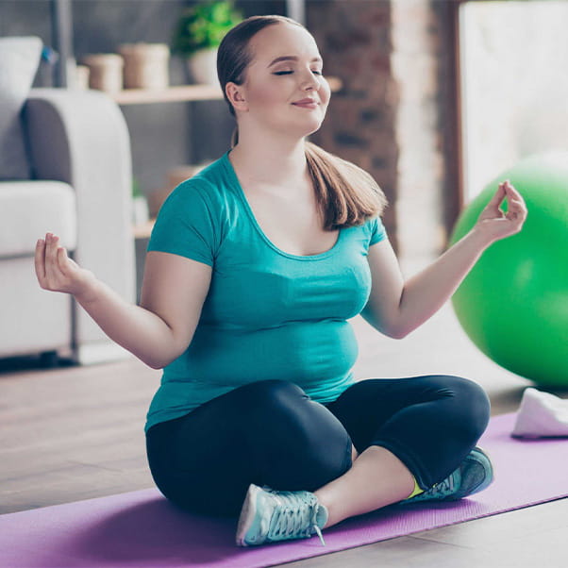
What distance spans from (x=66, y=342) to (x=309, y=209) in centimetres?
227

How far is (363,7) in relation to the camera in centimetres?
766

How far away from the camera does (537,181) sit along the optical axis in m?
3.99

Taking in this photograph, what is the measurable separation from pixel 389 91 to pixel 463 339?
94.5 inches

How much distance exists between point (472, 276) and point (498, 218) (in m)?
1.05

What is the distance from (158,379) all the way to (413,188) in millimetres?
3169

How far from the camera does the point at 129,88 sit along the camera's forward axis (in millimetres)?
6851

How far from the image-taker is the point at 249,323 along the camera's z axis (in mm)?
2738

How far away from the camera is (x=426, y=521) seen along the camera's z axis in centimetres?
269

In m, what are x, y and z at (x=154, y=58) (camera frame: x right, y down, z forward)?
(-0.47, -0.81, 6.81)

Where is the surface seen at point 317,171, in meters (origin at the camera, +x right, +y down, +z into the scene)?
(0.05, -0.18, 2.96)

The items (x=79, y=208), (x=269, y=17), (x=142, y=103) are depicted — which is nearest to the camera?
(x=269, y=17)

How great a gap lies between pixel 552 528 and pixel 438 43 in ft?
17.7

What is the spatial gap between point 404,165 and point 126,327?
17.2 feet

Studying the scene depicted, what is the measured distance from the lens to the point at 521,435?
138 inches

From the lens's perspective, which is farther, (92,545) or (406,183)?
(406,183)

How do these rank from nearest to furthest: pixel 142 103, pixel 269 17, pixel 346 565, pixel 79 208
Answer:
pixel 346 565 → pixel 269 17 → pixel 79 208 → pixel 142 103

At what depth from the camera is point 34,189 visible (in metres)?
4.85

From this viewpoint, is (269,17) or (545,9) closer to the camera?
(269,17)

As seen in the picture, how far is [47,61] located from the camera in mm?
5895

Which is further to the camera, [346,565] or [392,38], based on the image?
[392,38]

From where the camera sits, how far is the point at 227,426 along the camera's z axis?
103 inches

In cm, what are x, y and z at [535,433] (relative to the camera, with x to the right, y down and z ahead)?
(46, 28, 349)
